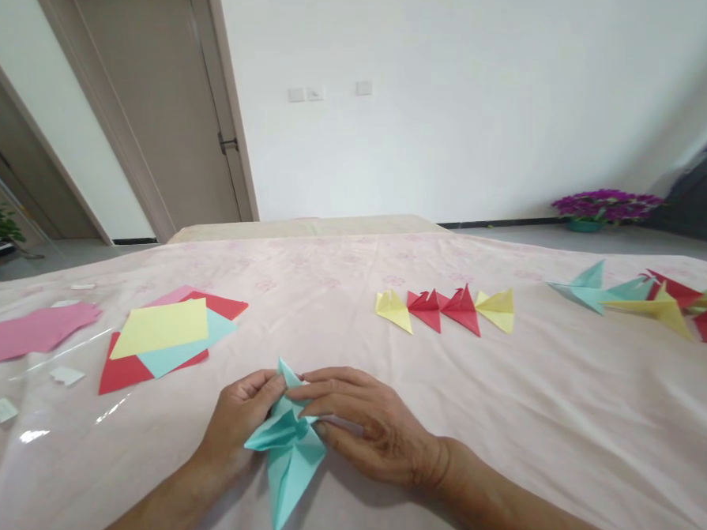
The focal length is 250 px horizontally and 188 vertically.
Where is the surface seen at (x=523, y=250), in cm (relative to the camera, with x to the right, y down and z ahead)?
(45.9, -5.7, 85.4)

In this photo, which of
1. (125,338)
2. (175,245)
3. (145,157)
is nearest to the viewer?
(125,338)

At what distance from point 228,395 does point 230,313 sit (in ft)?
0.779

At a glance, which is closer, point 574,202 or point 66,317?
point 66,317

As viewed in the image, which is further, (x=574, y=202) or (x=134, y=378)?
(x=574, y=202)

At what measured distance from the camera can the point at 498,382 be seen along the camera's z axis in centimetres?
38.2

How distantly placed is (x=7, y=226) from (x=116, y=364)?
8.082ft

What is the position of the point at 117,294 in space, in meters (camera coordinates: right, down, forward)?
(-0.541, 0.091, 0.454)

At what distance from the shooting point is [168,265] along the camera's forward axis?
59.0 centimetres

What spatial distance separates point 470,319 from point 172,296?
1.942 feet

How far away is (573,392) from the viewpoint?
1.271 ft

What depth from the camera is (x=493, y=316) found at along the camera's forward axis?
51.0 cm

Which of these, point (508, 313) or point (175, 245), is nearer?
point (508, 313)

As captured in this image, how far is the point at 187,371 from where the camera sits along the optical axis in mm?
314

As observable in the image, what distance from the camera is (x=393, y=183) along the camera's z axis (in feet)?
7.118

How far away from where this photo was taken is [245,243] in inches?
29.84

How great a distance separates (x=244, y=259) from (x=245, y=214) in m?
1.552

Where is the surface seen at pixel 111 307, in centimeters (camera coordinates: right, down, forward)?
(-50.7, 12.1, 41.1)

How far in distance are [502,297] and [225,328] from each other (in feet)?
1.610

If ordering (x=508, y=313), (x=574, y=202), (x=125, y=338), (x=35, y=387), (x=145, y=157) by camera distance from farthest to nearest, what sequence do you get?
1. (x=574, y=202)
2. (x=145, y=157)
3. (x=508, y=313)
4. (x=125, y=338)
5. (x=35, y=387)

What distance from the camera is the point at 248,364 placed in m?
0.341

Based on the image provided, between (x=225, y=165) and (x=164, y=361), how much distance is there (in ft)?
6.348

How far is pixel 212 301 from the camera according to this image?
0.465 m
